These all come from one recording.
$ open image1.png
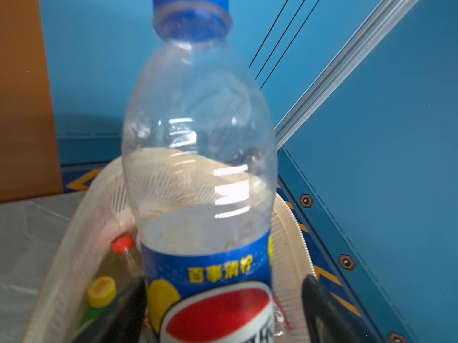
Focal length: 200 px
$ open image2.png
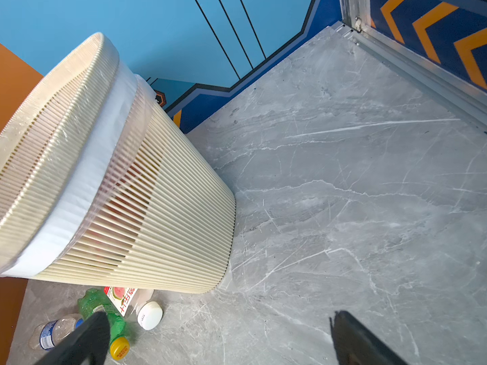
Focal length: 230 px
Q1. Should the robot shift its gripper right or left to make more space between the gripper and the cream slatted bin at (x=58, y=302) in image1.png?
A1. right

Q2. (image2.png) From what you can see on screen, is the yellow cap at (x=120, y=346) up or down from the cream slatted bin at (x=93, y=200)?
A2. down

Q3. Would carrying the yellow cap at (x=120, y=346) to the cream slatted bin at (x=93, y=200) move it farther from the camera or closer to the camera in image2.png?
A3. closer

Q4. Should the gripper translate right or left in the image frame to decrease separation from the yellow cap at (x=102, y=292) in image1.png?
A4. left

